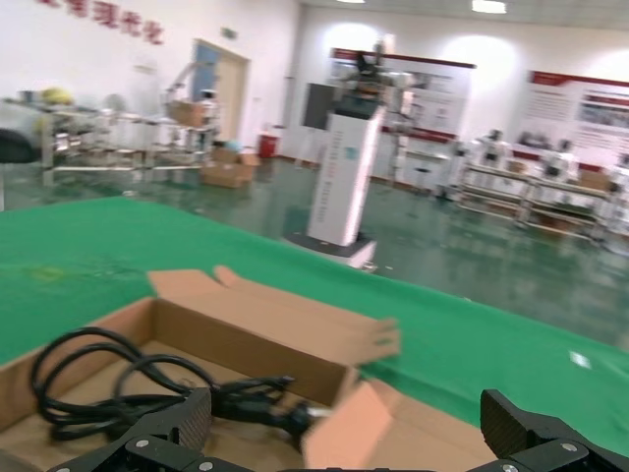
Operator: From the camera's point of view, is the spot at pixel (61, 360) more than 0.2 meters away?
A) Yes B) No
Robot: A
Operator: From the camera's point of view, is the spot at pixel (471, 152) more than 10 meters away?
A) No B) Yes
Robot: A
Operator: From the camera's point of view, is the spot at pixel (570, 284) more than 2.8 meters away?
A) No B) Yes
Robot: B
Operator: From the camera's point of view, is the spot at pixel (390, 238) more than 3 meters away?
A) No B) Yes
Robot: B
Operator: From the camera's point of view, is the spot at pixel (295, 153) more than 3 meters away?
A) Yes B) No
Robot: A
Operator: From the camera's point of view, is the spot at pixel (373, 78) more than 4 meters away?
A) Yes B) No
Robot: B
